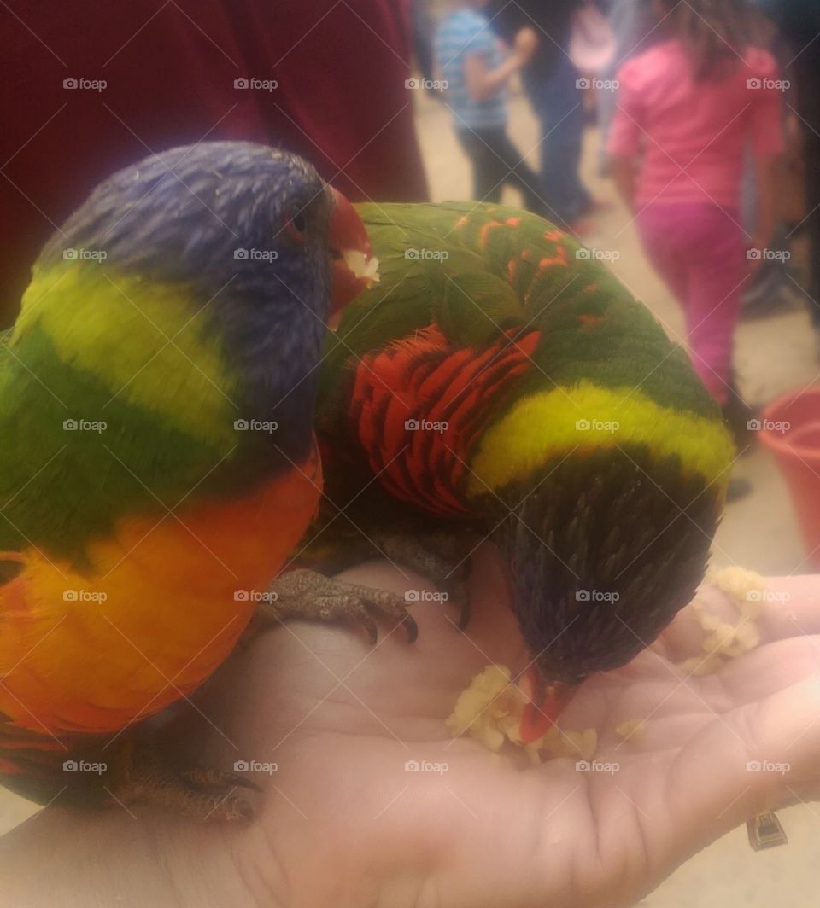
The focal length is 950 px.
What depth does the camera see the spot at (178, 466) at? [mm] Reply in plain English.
The distance from the camera to the spot at (178, 466) is 180 millimeters.
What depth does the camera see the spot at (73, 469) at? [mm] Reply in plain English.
The distance from the camera to the spot at (73, 469) is 183 millimeters.
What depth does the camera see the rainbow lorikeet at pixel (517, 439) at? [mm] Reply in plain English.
The distance from the camera to the rainbow lorikeet at pixel (517, 439) is 235 millimeters.
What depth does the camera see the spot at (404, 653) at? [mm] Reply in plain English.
The distance from the camera to the spot at (404, 653) is 251 millimeters.
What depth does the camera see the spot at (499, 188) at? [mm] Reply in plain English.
The distance from the camera to the spot at (499, 188) is 254 millimeters.
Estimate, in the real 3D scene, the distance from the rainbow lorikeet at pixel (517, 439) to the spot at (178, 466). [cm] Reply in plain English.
The distance separating the rainbow lorikeet at pixel (517, 439) and the spot at (178, 466) is roughly 9.0 centimeters.
